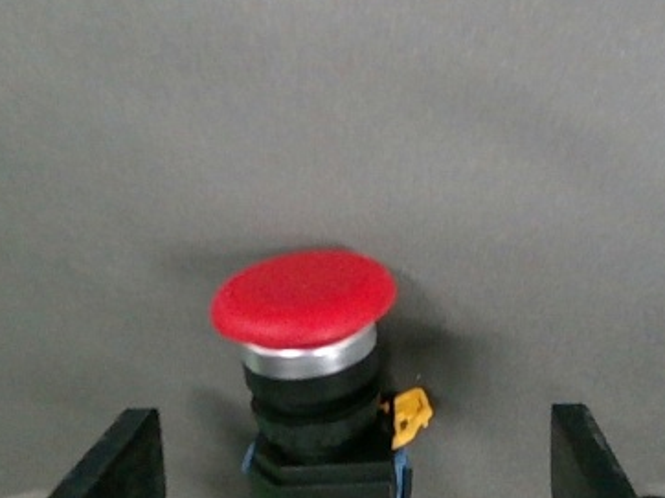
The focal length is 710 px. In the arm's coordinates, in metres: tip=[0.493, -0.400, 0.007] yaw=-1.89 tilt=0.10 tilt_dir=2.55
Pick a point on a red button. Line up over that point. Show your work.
Red button: at (309, 419)
Where the gripper would land: (359, 457)
Gap right in the image ≈ -0.007 m
Gap up in the image ≈ 0.022 m
Image right, in the arm's axes = (cos(yaw), sin(yaw)) = (cos(-1.89), sin(-1.89)) = (-0.314, -0.949)
Image up, in the arm's axes = (-sin(yaw), cos(yaw)) = (0.949, -0.314)
Move = gap right × image right + gap up × image up = -0.007 × (-0.314, -0.949) + 0.022 × (0.949, -0.314) = (0.023, 0.000) m
Goal = tip + move = (0.493, -0.400) + (0.023, 0.000) = (0.516, -0.400) m
Distance to move = √(0.023² + 0.000²) = 0.023 m
Already lined up (within 0.02 m)? 0.023 ≥ 0.02, so no
